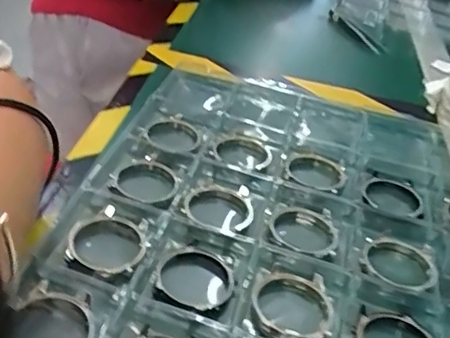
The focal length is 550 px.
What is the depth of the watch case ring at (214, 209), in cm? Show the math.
Edge pixels: (184, 199), (253, 217)
Real span ~ 4.9 cm
Span in the image = sqrt((253 - 184)**2 + (217 - 199)**2) = 71 px
Depth = focal length * real span / span in the image = 550 * 4.9 / 71 = 38.0 cm
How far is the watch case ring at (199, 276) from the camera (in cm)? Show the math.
Edge pixels: (159, 267), (232, 293)
Real span ~ 4.6 cm
Span in the image = sqrt((232 - 159)**2 + (293 - 267)**2) = 77 px
Depth = focal length * real span / span in the image = 550 * 4.6 / 77 = 32.9 cm
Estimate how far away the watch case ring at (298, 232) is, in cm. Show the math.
Edge pixels: (269, 221), (337, 240)
Real span ~ 4.7 cm
Span in the image = sqrt((337 - 269)**2 + (240 - 221)**2) = 71 px
Depth = focal length * real span / span in the image = 550 * 4.7 / 71 = 36.4 cm
